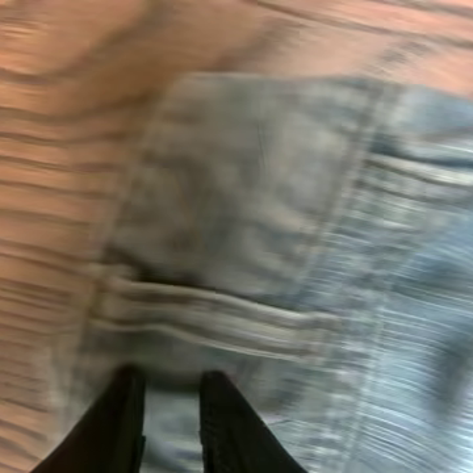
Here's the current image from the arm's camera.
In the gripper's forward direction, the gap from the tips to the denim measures 0.029 m.
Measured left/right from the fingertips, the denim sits 0.046 m right.
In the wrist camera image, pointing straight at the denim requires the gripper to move up.
